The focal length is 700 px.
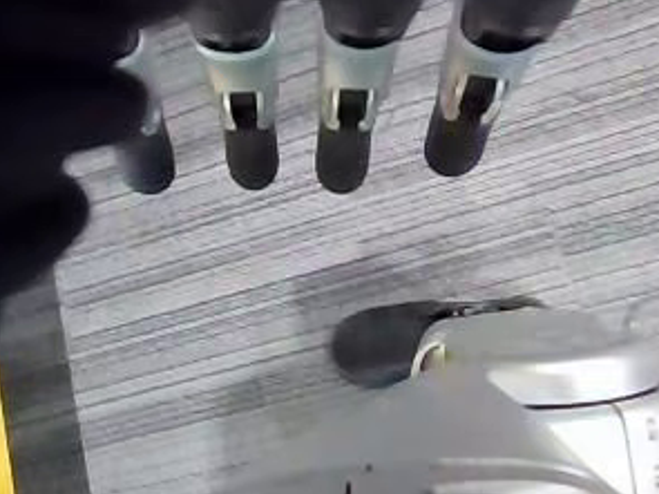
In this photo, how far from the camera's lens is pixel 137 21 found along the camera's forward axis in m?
0.07

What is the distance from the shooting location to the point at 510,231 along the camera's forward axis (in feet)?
2.15

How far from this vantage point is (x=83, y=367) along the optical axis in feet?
2.06

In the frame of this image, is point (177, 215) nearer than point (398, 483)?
No

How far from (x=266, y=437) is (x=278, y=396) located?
3.7cm

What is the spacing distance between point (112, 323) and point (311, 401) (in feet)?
0.63

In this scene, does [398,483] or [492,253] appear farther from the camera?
[492,253]

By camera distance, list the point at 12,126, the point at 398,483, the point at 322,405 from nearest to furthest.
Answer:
the point at 12,126, the point at 398,483, the point at 322,405

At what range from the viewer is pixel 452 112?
0.17 meters

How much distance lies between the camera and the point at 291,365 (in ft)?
2.02

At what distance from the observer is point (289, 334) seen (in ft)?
2.03

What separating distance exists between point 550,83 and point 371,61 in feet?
1.81

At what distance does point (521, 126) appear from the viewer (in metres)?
0.67

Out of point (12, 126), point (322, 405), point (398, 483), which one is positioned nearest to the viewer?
point (12, 126)

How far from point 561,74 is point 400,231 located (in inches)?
8.07

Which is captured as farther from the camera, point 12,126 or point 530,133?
point 530,133

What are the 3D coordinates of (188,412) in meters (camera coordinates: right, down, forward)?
(-0.124, 0.146, 0.613)

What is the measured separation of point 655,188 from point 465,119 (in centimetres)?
53.6

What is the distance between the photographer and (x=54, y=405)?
62.7cm

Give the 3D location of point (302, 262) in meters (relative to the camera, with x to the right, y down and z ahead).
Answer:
(-0.024, 0.014, 0.625)

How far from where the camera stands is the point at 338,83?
0.17m

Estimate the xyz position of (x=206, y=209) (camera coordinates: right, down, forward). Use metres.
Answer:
(-0.112, -0.035, 0.631)

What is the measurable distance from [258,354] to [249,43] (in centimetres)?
50.0
